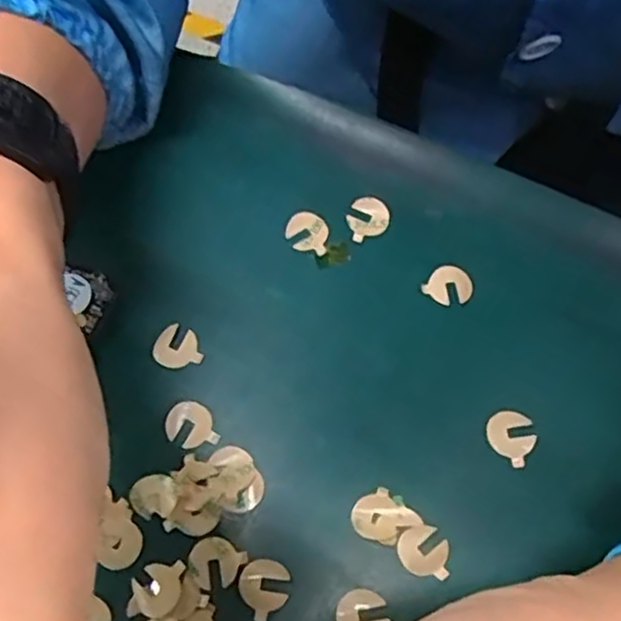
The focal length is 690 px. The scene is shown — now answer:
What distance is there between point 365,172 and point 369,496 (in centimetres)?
14.0

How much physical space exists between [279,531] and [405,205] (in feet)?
0.48

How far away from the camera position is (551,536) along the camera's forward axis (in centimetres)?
24.3

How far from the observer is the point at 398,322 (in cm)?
28.1

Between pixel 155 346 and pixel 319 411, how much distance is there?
69 millimetres

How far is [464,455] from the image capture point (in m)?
0.26

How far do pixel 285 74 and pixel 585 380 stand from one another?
1.128ft

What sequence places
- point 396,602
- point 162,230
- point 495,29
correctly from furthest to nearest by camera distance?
1. point 495,29
2. point 162,230
3. point 396,602

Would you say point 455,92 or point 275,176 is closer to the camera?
point 275,176

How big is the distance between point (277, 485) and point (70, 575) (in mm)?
133

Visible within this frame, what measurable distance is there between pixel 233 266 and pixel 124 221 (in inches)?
1.92

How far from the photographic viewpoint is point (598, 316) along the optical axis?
0.926 feet

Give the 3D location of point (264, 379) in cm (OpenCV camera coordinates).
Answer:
(-1.8, 2.7, 26.9)

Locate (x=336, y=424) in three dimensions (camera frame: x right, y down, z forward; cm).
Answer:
(1.0, 4.3, 26.3)

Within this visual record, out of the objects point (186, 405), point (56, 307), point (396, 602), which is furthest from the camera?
point (186, 405)

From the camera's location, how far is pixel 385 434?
262 mm

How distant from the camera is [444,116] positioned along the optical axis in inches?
18.97

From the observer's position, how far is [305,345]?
276 millimetres

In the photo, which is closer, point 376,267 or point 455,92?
point 376,267

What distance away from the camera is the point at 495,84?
1.256 feet

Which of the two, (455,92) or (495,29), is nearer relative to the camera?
(495,29)

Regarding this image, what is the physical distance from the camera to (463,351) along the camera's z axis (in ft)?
0.90

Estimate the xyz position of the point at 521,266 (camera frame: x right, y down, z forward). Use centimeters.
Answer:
(8.7, -1.8, 28.9)
